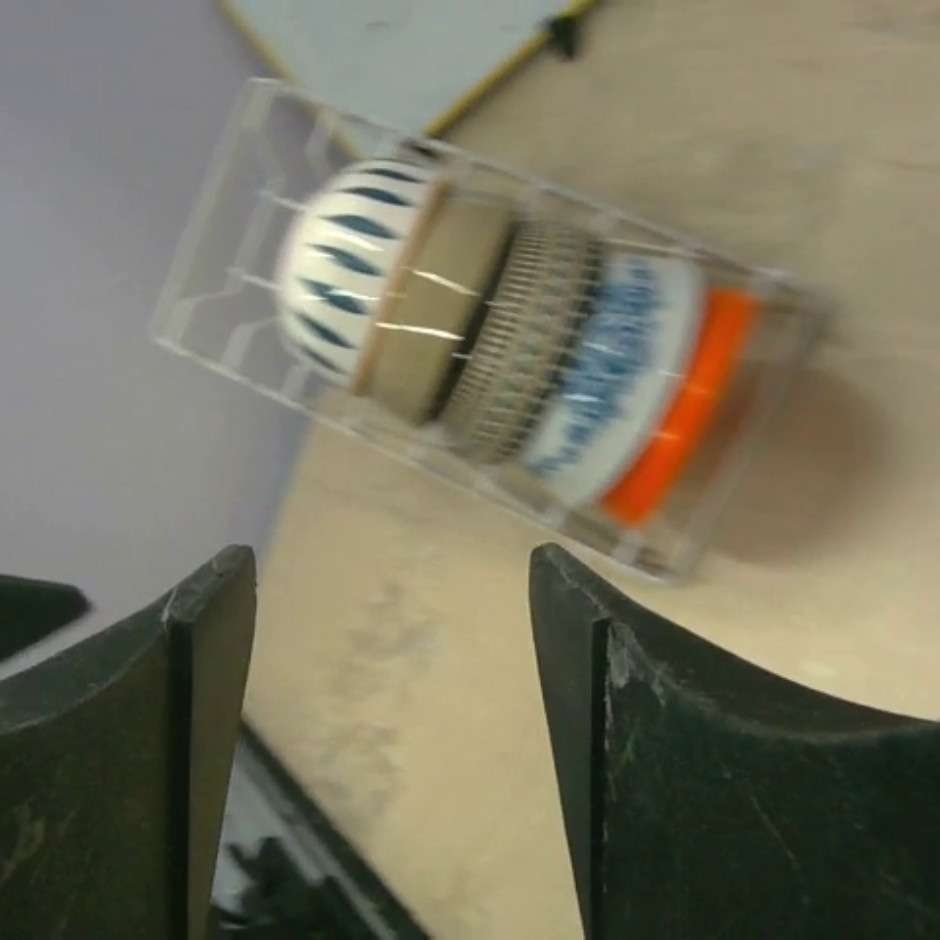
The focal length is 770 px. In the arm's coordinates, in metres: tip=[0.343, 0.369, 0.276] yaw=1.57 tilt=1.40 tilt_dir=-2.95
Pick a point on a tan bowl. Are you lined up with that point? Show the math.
Tan bowl: at (443, 284)
Spot straight below the gripper: (885, 692)
Error right in the image: about -0.064 m
Error up in the image: about 0.149 m
Image right, in the arm's axes = (cos(yaw), sin(yaw)) = (cos(1.57), sin(1.57)) = (0.001, 1.000)
Image up, in the arm's axes = (-sin(yaw), cos(yaw)) = (-1.000, 0.001)
Move = error right * image right + error up * image up = -0.064 * (0.001, 1.000) + 0.149 * (-1.000, 0.001) = (-0.149, -0.064) m
New position = tip + move = (0.343, 0.369) + (-0.149, -0.064) = (0.194, 0.305) m
Length of the move = sqrt((-0.149)^2 + (-0.064)^2) = 0.162 m
Lined up (within 0.02 m)? 0.162 >= 0.02, so no
